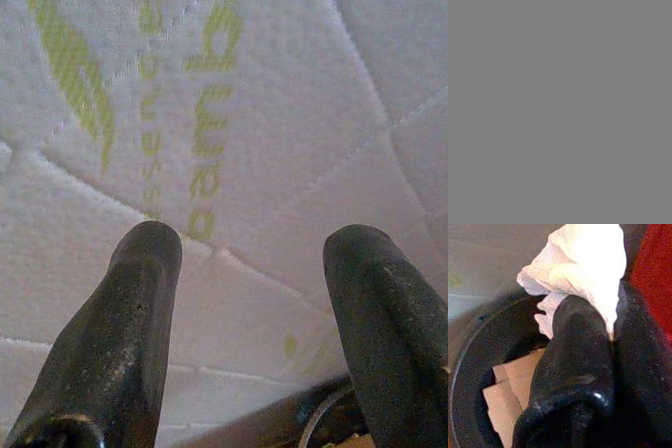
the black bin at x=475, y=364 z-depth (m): 0.42
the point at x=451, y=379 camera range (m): 0.39
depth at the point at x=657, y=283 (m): 0.25
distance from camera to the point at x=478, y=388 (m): 0.44
